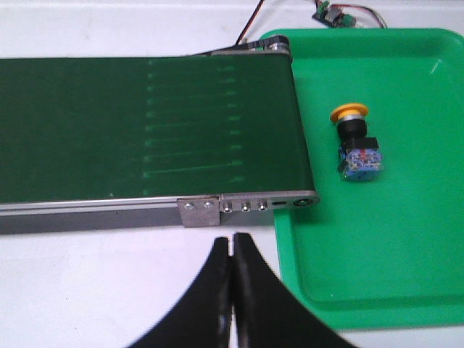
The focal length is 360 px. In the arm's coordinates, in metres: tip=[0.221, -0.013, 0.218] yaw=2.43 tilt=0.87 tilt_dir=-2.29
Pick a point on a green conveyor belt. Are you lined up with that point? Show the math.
Green conveyor belt: pixel (145, 130)
Spot straight below the gripper: (237, 327)
Offset right in the picture: about -0.076 m
Offset up in the picture: about 0.147 m
Picture right, in the arm's axes = (cos(yaw), sin(yaw)) = (cos(2.43), sin(2.43)) = (-0.757, 0.653)
Picture up, in the arm's axes = (-sin(yaw), cos(yaw)) = (-0.653, -0.757)
Move = offset right * picture right + offset up * picture up = -0.076 * (-0.757, 0.653) + 0.147 * (-0.653, -0.757) = (-0.038, -0.161) m
Goal = tip + move = (0.221, -0.013) + (-0.038, -0.161) = (0.183, -0.174) m
Distance to move = sqrt((-0.038)^2 + (-0.161)^2) = 0.165 m
Lined up (within 0.02 m)? 0.165 >= 0.02, so no
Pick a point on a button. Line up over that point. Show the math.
Button: pixel (354, 141)
Spot straight below the gripper: (237, 327)
Offset right in the picture: about 0.118 m
Offset up in the picture: about 0.161 m
Picture right, in the arm's axes = (cos(yaw), sin(yaw)) = (cos(2.43), sin(2.43)) = (-0.757, 0.653)
Picture up, in the arm's axes = (-sin(yaw), cos(yaw)) = (-0.653, -0.757)
Move = offset right * picture right + offset up * picture up = 0.118 * (-0.757, 0.653) + 0.161 * (-0.653, -0.757) = (-0.194, -0.045) m
Goal = tip + move = (0.221, -0.013) + (-0.194, -0.045) = (0.027, -0.058) m
Distance to move = sqrt((-0.194)^2 + (-0.045)^2) = 0.199 m
Lined up to begin with (within 0.02 m)? 0.199 >= 0.02, so no
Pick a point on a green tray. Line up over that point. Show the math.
Green tray: pixel (407, 240)
Spot straight below the gripper: (237, 327)
Offset right in the picture: about 0.161 m
Offset up in the picture: about 0.072 m
Picture right, in the arm's axes = (cos(yaw), sin(yaw)) = (cos(2.43), sin(2.43)) = (-0.757, 0.653)
Picture up, in the arm's axes = (-sin(yaw), cos(yaw)) = (-0.653, -0.757)
Move = offset right * picture right + offset up * picture up = 0.161 * (-0.757, 0.653) + 0.072 * (-0.653, -0.757) = (-0.169, 0.051) m
Goal = tip + move = (0.221, -0.013) + (-0.169, 0.051) = (0.052, 0.038) m
Distance to move = sqrt((-0.169)^2 + 0.051^2) = 0.177 m
Lined up to begin with (within 0.02 m)? 0.177 >= 0.02, so no
